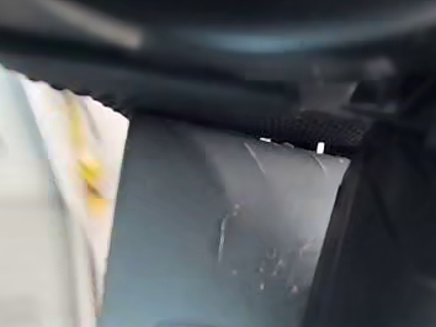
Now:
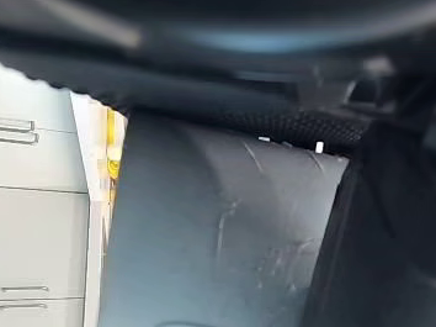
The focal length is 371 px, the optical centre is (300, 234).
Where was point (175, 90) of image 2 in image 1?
on the gripper
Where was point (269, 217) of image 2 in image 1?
moved
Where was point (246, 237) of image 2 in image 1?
moved
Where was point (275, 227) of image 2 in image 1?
moved
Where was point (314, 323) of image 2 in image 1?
on the gripper
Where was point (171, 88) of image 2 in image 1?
on the gripper
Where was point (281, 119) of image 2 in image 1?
on the gripper
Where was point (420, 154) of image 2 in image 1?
on the gripper
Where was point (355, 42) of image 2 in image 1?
on the gripper
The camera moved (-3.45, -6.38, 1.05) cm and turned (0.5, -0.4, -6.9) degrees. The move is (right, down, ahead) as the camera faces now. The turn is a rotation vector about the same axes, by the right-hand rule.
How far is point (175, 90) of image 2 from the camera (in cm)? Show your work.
In image 1: it moves with the camera, so can't triangulate
Estimated depth ≈ 6.1 cm
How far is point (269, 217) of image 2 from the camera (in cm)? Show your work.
In image 1: it moved, so can't triangulate
Estimated depth ≈ 7.7 cm
